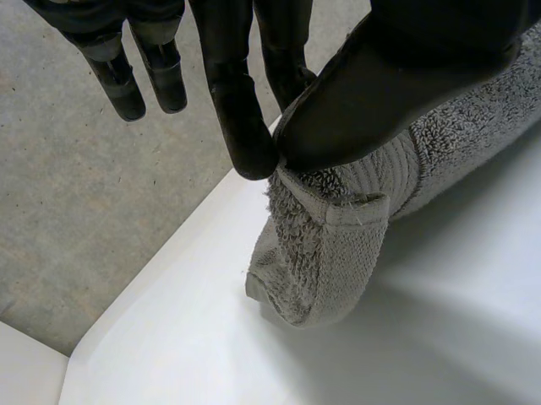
Work out how far the floor @ x=101, y=194 is from the spot at x=138, y=259. I need it in cm. Return JSON.
=> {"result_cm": 15}
Checking: how far is the floor @ x=101, y=194 from my camera right now in cm? Return JSON.
=> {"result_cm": 64}
between the spot at x=310, y=44 and the spot at x=164, y=303 which is further from camera
Return JSON.
=> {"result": "spot at x=310, y=44"}
Report the depth value at the spot at x=138, y=259. I need it in cm. Return JSON.
=> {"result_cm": 68}
Let me check the distance from the spot at x=379, y=310 to the spot at x=310, y=44. I need it in cm. Return JSON.
=> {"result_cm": 74}
From where this photo was taken, how far away is the spot at x=379, y=310 in cm? Return JSON.
=> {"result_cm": 20}
